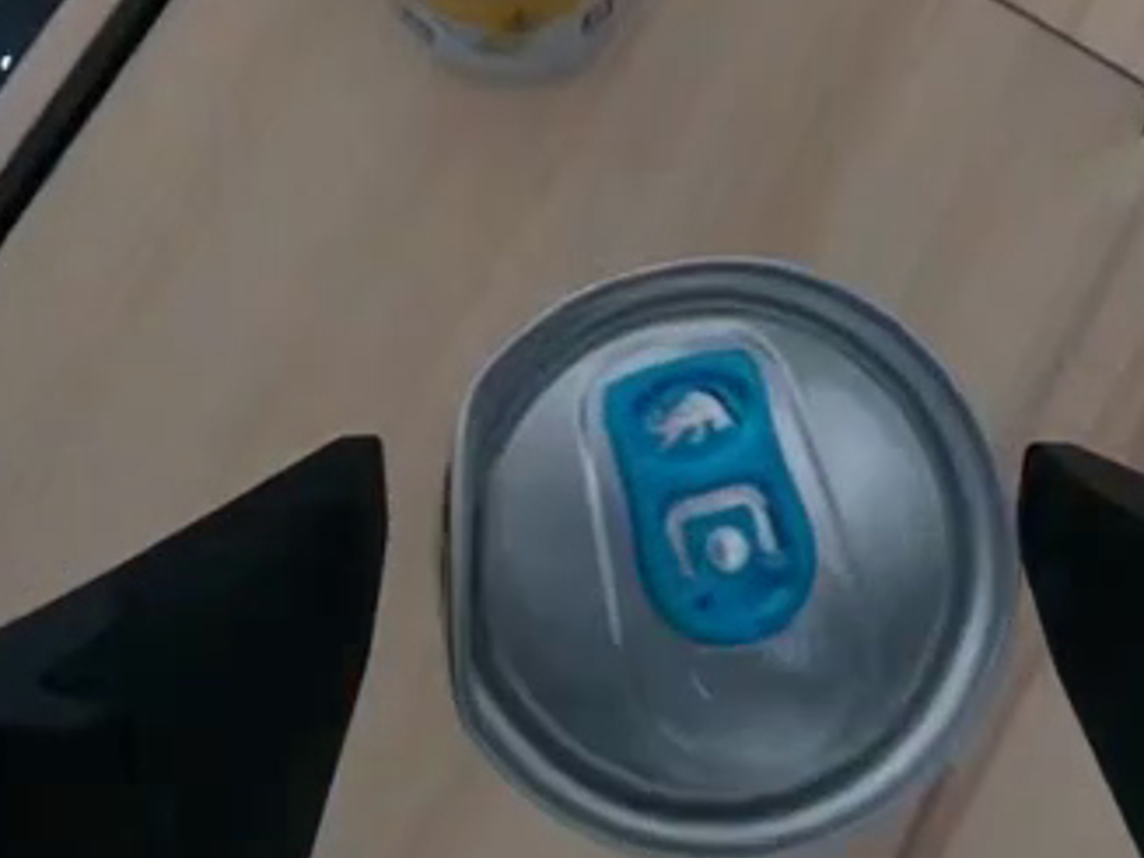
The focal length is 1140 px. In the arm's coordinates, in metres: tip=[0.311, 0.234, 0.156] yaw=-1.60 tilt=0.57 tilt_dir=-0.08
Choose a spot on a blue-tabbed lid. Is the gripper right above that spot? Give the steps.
Blue-tabbed lid: at (711, 499)
Spot straight below the gripper: (734, 502)
Error right in the picture: about -0.004 m
Error up in the picture: about 0.000 m
Picture right, in the arm's axes = (cos(yaw), sin(yaw)) = (cos(-1.60), sin(-1.60)) = (-0.029, -1.000)
Picture up, in the arm's axes = (-sin(yaw), cos(yaw)) = (1.000, -0.029)
Move = error right * picture right + error up * picture up = -0.004 * (-0.029, -1.000) + 0.000 * (1.000, -0.029) = (0.000, 0.004) m
New position = tip + move = (0.311, 0.234) + (0.000, 0.004) = (0.311, 0.238) m
Distance to move = sqrt(0.000^2 + 0.004^2) = 0.004 m
Lined up (within 0.02 m)? 0.004 < 0.02, so yes
